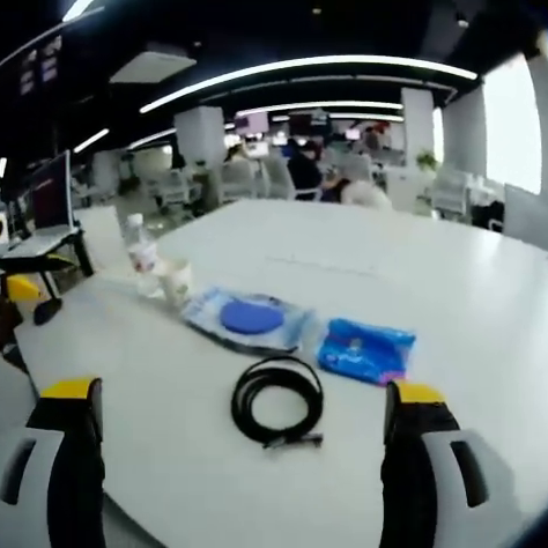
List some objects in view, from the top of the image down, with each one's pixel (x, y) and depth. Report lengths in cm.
computer monitor: [257, 149], 335.7 cm
green potted plant: [426, 160], 234.5 cm
gray office chair: [353, 167], 254.0 cm
gray office chair: [235, 180], 290.4 cm
gray office chair: [281, 186], 238.0 cm
computer monitor: [50, 189], 58.1 cm
plastic water bottle: [141, 247], 45.2 cm
paper cup: [175, 276], 41.5 cm
black computer mouse: [44, 311], 46.8 cm
blue wipes package: [264, 325], 36.7 cm
blue wipes package: [347, 348], 30.3 cm
coiled black cable: [257, 377], 29.7 cm

